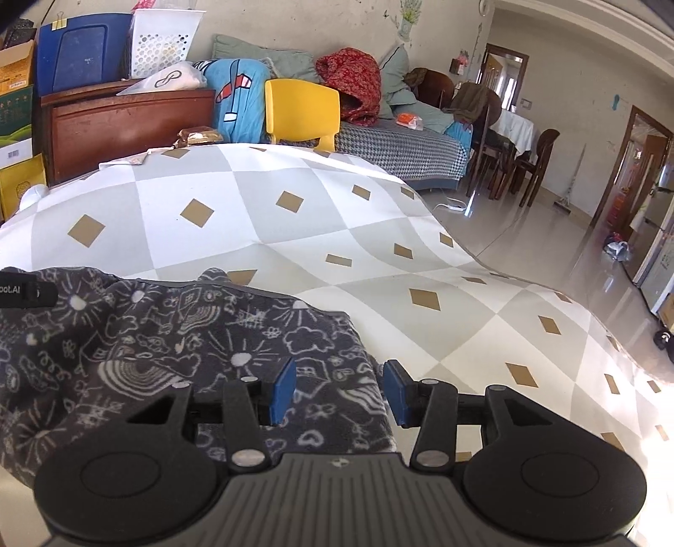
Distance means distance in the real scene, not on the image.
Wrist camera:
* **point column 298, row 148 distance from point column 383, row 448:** 70 cm.
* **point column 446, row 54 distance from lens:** 220 cm.
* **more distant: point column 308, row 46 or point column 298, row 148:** Point column 308, row 46.
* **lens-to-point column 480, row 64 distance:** 276 cm.
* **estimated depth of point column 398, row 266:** 58 cm.
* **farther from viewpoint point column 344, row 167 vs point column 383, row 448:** Point column 344, row 167.
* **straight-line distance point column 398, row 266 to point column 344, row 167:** 33 cm.
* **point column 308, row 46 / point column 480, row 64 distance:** 279 cm.
